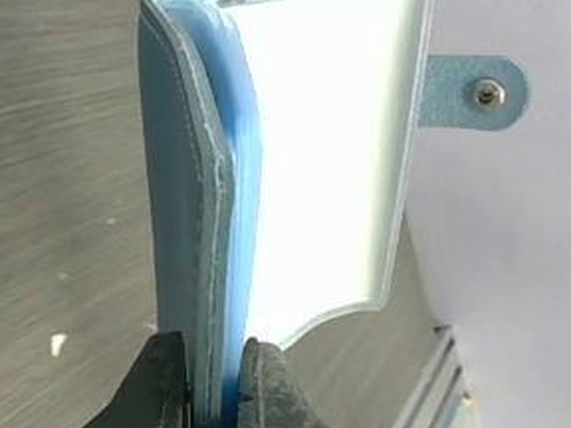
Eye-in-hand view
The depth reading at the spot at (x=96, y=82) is 38.0 cm.
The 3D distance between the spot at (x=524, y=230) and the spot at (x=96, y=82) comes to 51.3 cm.
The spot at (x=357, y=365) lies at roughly 60.8 cm from the camera.
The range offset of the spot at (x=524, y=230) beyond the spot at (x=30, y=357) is 48.5 cm.
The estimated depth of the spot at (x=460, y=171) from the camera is 79.6 cm.
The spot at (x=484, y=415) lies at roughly 84.8 cm from the camera.
